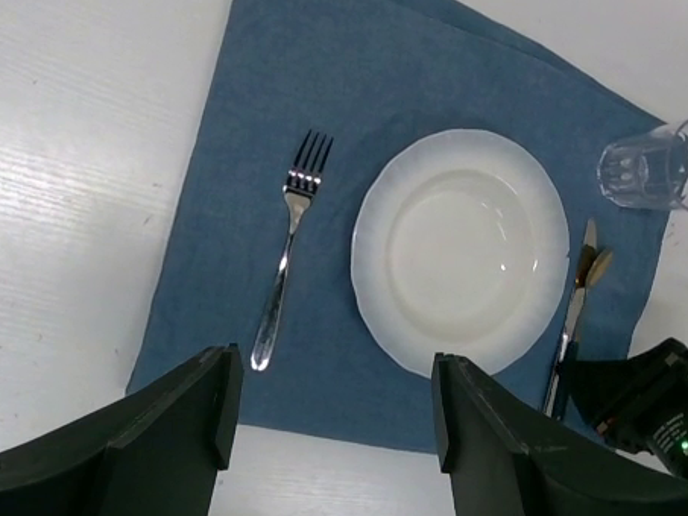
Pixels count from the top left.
what is distance between the silver knife near (590, 242) and pixel (61, 185) Roughly 0.469 m.
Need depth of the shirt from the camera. Not in view.
